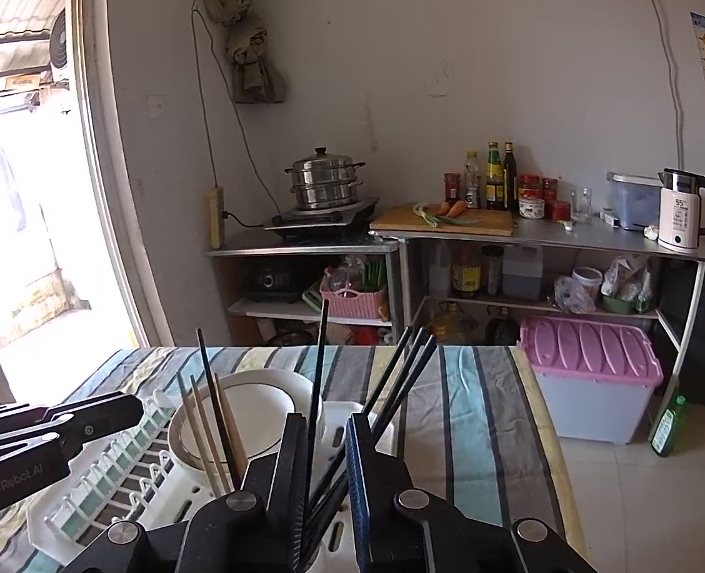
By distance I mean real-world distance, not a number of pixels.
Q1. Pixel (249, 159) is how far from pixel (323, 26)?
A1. 69cm

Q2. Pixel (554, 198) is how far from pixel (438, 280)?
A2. 57cm

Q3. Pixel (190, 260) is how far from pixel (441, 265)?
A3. 94cm

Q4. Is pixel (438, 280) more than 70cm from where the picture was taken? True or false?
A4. true

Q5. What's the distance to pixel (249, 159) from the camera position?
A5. 159cm

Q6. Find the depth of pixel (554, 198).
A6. 128cm

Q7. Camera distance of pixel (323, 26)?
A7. 139cm

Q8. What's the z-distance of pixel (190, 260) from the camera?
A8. 133cm

